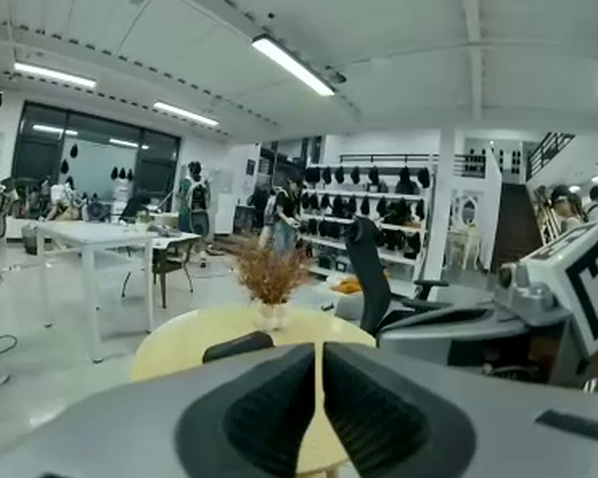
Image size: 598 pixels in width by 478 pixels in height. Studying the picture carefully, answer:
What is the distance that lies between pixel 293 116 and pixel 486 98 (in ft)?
10.499

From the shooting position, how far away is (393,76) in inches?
94.84

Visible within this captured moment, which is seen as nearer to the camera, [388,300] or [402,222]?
[388,300]

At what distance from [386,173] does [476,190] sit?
2873 mm

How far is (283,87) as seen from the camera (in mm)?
3153

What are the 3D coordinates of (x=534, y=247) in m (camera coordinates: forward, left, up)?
(3.737, -4.854, -0.239)

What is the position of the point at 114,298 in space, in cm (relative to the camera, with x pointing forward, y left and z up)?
(209.7, 183.0, -60.6)

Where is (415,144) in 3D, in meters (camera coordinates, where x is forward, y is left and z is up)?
(4.136, -2.231, 1.823)

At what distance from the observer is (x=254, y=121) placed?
4.426m

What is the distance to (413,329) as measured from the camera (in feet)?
0.531

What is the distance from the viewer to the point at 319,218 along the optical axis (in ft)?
11.831

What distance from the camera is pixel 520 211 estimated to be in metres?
3.942

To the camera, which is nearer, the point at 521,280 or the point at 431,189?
the point at 521,280

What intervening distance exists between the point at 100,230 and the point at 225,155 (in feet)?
13.751

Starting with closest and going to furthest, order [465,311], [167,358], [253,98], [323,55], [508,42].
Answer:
[465,311] < [167,358] < [508,42] < [323,55] < [253,98]

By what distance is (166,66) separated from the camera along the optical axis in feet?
8.889

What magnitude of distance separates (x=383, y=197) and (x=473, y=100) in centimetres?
168.2

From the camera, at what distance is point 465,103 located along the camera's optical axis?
255.1cm

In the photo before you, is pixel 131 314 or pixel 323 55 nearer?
pixel 131 314

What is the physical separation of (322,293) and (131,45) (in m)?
3.769

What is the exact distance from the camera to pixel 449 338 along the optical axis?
13.4 cm

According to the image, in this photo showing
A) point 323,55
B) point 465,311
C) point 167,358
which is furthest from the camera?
point 323,55

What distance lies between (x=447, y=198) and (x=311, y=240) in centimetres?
207.9
